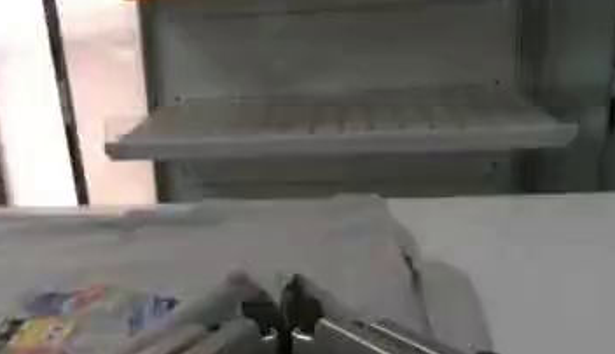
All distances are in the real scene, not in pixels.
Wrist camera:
[request] Give me the direct distance from the spot at pixel [373, 199] to the spot at pixel [172, 98]. Answer in a sentence.
[reply] Measured in 3D, the distance from the spot at pixel [373, 199] to the spot at pixel [172, 98] is 102.9 cm.
[request] How far away from the viewer does the spot at pixel [304, 217] sit? Answer in a sentence.
[reply] As far as I can tell, the spot at pixel [304, 217] is 55.5 cm from the camera.
[request] Please compare the spot at pixel [563, 91] and the spot at pixel [116, 21] and say which is nearer to the camera. Answer in a sentence.
[reply] The spot at pixel [563, 91] and the spot at pixel [116, 21] differ in depth, and the closer of them is the spot at pixel [563, 91].
[request] What is the true 3D distance from the spot at pixel [444, 225] to the spot at pixel [294, 229]? Reply in plain English.
[reply] Straight-line distance, the spot at pixel [444, 225] to the spot at pixel [294, 229]: 13.5 cm.
[request] So how far is the spot at pixel [304, 217] from the spot at pixel [563, 91]? Answer in a sentence.
[reply] The direct distance between the spot at pixel [304, 217] and the spot at pixel [563, 91] works out to 80.8 cm.
[request] How far does the camera sit from the spot at pixel [172, 98]? Answer in a sentence.
[reply] From the viewpoint of this photo, the spot at pixel [172, 98] is 149.6 cm away.
[request] What's the camera's distance to the spot at pixel [444, 225]? Answer in a sentence.
[reply] The distance from the camera to the spot at pixel [444, 225] is 52.9 cm.
[request] the depth at the spot at pixel [294, 229]? Answer in a sentence.
[reply] The spot at pixel [294, 229] appears at a camera distance of 53.0 cm.
